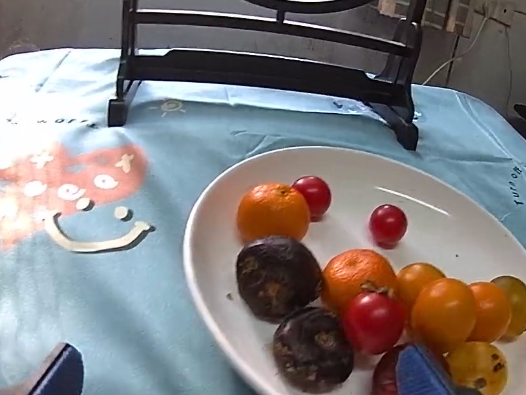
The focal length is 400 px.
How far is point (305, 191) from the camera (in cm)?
28.0
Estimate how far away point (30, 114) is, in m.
0.380
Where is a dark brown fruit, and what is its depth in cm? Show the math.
Location: (276, 270)
Opposite edges: (241, 295), (312, 254)
Apparent span = √((312 − 241)² + (295 − 254)²) = 82 px
Real span ≈ 4.3 cm
Depth = focal length × real span ÷ apparent span = 400 × 4.3 ÷ 82 = 21.0 cm
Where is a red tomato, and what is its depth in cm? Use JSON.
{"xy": [373, 320], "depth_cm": 17.7}
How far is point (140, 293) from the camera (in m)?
0.224
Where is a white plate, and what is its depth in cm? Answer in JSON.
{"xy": [452, 233], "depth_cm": 29.7}
